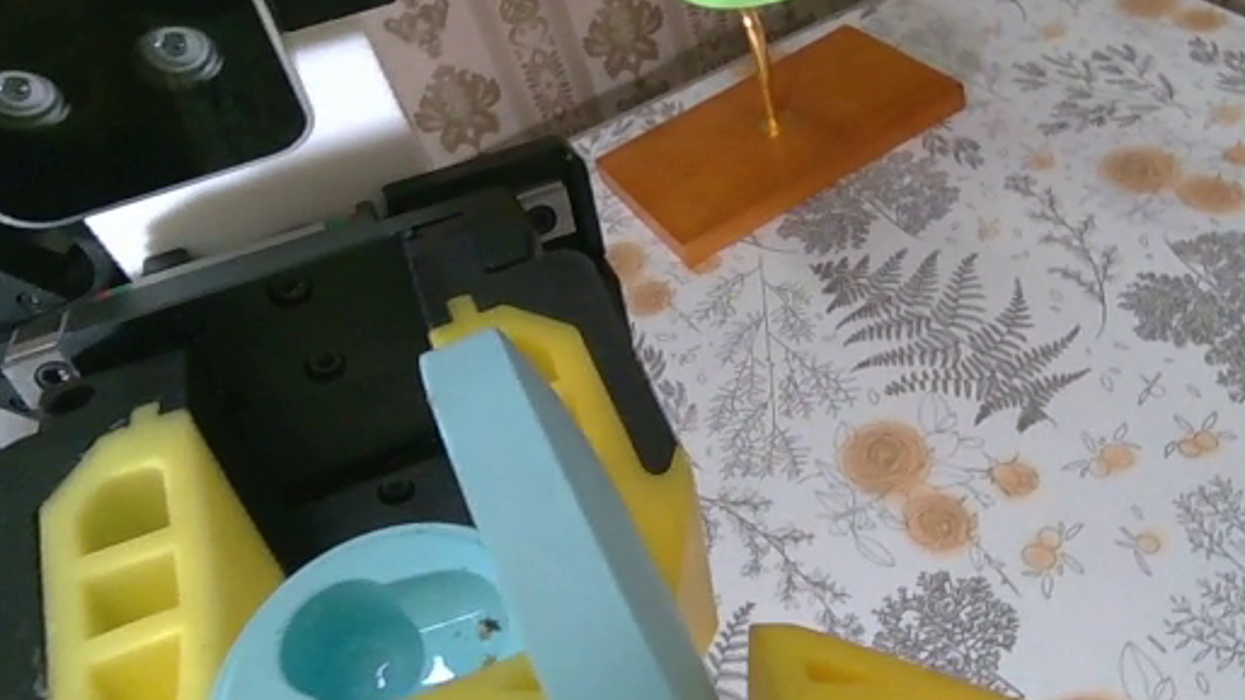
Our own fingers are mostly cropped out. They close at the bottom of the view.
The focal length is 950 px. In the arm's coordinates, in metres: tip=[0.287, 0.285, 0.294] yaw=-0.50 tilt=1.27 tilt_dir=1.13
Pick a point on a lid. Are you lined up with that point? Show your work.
Lid: at (575, 580)
Where the gripper would land if it went straight down: (690, 672)
Offset right in the picture ≈ -0.002 m
Offset up in the picture ≈ -0.008 m (measured in the arm's xy plane; from this camera angle, the point appears above the landing spot)
Picture right, in the arm's axes = (cos(yaw), sin(yaw)) = (cos(-0.50), sin(-0.50)) = (0.878, -0.479)
Picture up, in the arm's axes = (-sin(yaw), cos(yaw)) = (0.479, 0.878)
Move = offset right × picture right + offset up × picture up = -0.002 × (0.878, -0.479) + (-0.008) × (0.479, 0.878) = (-0.006, -0.006) m
New position = tip + move = (0.287, 0.285) + (-0.006, -0.006) = (0.281, 0.279) m
Distance to move = √((-0.006)² + (-0.006)²) = 0.008 m
Lined up (within 0.02 m)? 0.008 < 0.02, so yes
